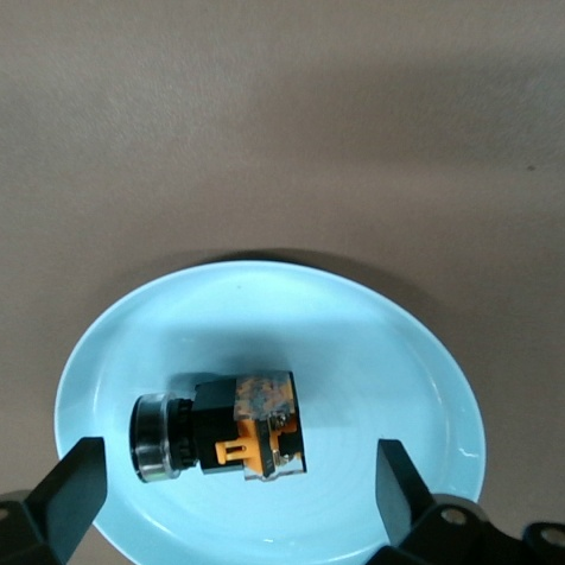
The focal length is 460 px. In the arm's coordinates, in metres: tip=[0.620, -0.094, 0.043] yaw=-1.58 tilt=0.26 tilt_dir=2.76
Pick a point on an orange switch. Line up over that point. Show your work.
Orange switch: pixel (230, 431)
Spot straight below the gripper: (243, 449)
Gap right in the image ≈ -0.005 m
Gap up in the image ≈ 0.007 m
Image right, in the arm's axes = (cos(yaw), sin(yaw)) = (cos(-1.58), sin(-1.58)) = (-0.009, -1.000)
Image up, in the arm's axes = (-sin(yaw), cos(yaw)) = (1.000, -0.009)
Move = gap right × image right + gap up × image up = -0.005 × (-0.009, -1.000) + 0.007 × (1.000, -0.009) = (0.007, 0.005) m
New position = tip + move = (0.620, -0.094) + (0.007, 0.005) = (0.627, -0.089) m
Distance to move = √(0.007² + 0.005²) = 0.009 m
Already lined up (within 0.02 m)? 0.009 < 0.02, so yes
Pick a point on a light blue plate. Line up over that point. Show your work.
Light blue plate: pixel (361, 344)
Spot straight below the gripper: (243, 449)
Gap right in the image ≈ 0.045 m
Gap up in the image ≈ 0.030 m
Image right, in the arm's axes = (cos(yaw), sin(yaw)) = (cos(-1.58), sin(-1.58)) = (-0.009, -1.000)
Image up, in the arm's axes = (-sin(yaw), cos(yaw)) = (1.000, -0.009)
Move = gap right × image right + gap up × image up = 0.045 × (-0.009, -1.000) + 0.030 × (1.000, -0.009) = (0.030, -0.045) m
New position = tip + move = (0.620, -0.094) + (0.030, -0.045) = (0.650, -0.139) m
Distance to move = √(0.030² + (-0.045)²) = 0.054 m
Already lined up (within 0.02 m)? 0.054 ≥ 0.02, so no
